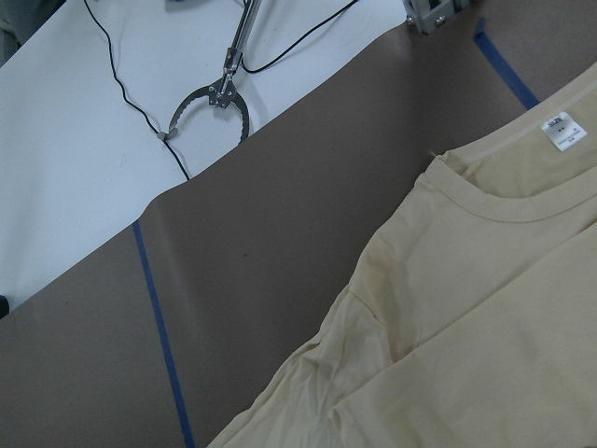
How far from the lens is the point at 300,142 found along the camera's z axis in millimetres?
425

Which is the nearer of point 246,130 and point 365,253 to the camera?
point 365,253

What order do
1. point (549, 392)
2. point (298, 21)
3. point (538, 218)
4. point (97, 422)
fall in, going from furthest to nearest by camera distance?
point (298, 21) → point (97, 422) → point (538, 218) → point (549, 392)

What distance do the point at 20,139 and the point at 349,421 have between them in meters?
0.88

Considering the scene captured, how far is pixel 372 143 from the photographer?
389 millimetres

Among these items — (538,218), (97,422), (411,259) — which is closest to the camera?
(538,218)

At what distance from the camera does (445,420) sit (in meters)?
0.31

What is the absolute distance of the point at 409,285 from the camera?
1.130 ft

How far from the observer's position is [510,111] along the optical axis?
0.34m

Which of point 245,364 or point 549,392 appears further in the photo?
point 245,364

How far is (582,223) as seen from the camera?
0.981ft

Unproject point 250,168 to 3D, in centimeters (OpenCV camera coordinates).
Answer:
(-5.1, -5.6, 44.7)

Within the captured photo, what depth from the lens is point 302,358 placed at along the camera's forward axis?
0.37 metres

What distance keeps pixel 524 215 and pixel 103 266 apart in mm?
450

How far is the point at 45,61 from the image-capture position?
915 millimetres

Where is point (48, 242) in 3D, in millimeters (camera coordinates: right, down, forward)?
(-440, 34, 754)

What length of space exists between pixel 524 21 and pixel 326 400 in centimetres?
35.0

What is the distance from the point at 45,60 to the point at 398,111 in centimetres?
86.1

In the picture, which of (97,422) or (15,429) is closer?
(97,422)

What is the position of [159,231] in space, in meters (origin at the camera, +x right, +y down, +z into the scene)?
(-0.158, 0.010, 0.485)

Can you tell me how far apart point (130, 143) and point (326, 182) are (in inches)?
17.78

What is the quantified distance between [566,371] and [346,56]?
43.2 cm

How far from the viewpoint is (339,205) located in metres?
0.39
